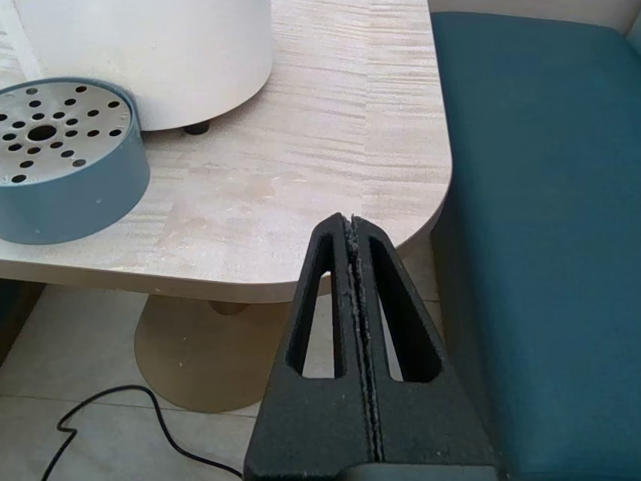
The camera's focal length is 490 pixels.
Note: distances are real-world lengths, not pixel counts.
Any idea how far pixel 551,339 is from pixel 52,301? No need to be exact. approx. 105 cm
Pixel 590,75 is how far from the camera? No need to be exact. approx. 97 cm
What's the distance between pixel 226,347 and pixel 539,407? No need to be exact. approx. 70 cm
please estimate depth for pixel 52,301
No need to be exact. approx. 111 cm
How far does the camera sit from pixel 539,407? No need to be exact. approx. 53 cm
